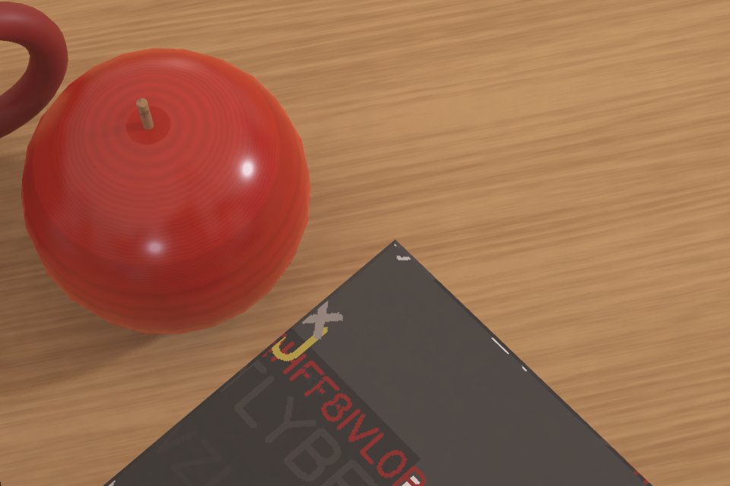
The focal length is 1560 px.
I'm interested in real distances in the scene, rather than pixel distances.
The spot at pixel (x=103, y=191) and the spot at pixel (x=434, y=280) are 15.2 centimeters apart.
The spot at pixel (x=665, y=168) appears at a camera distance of 43.3 centimeters.
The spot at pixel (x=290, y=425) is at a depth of 22.0 centimeters.
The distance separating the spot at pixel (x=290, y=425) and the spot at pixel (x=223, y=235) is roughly 15.1 centimeters.
